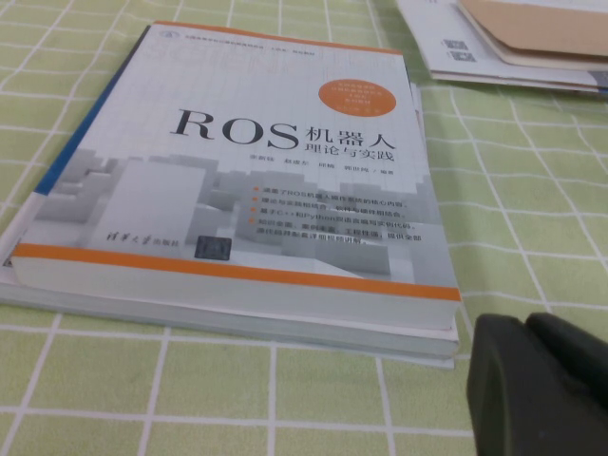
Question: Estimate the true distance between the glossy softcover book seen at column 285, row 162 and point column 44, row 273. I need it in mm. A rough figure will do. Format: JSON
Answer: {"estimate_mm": 128}

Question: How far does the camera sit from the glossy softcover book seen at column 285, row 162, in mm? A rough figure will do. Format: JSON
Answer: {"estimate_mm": 307}

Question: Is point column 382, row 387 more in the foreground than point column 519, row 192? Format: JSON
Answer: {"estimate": true}

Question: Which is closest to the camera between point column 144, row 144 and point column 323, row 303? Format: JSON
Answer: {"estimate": "point column 323, row 303"}

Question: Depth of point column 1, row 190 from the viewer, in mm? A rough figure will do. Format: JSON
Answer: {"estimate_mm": 326}

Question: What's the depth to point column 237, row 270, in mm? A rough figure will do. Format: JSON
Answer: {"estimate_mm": 245}

